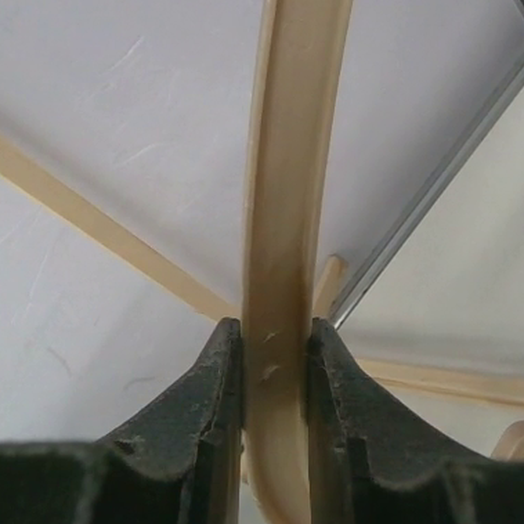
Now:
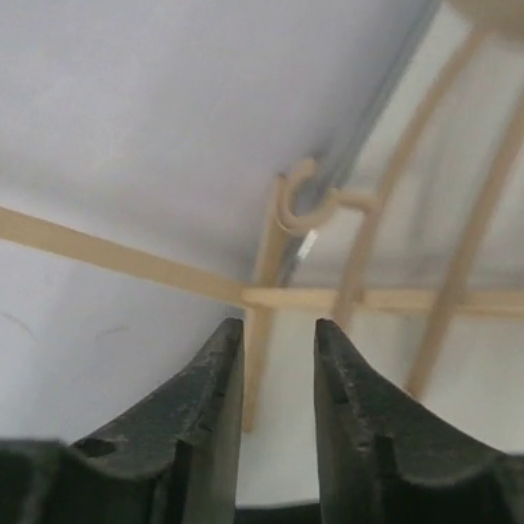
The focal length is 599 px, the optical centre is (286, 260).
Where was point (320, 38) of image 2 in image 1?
[378, 133]
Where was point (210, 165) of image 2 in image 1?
hidden
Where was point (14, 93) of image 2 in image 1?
[107, 148]
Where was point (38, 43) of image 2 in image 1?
[137, 107]
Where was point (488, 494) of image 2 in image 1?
on the gripper
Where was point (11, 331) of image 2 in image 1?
[54, 367]
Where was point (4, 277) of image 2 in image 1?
[60, 315]
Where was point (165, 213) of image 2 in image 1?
[215, 273]
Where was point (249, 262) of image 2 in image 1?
hidden
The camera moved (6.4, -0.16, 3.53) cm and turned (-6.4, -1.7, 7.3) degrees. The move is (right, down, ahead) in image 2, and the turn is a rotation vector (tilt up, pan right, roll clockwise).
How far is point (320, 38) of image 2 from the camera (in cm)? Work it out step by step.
In image 1: (378, 133)
Lens distortion: small
With the camera's turn undone = (378, 133) rotated by (6.4, 1.7, -7.3) degrees = (378, 48)
Shift in x = 378 − 320 = 58 px
Pixels from centre = 378 − 286 = 92 px
Depth = (focal length × move right − pixels from centre × move ahead) / shift = (599 × 6.4 − 92 × 3.53) / 58 = (3833.6 − 324.76) / 58 = 3508.84 / 58 = 60.5 cm
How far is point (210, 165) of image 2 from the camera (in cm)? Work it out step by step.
In image 1: hidden, so can't triangulate
Depth by eye ≈ 60.9 cm
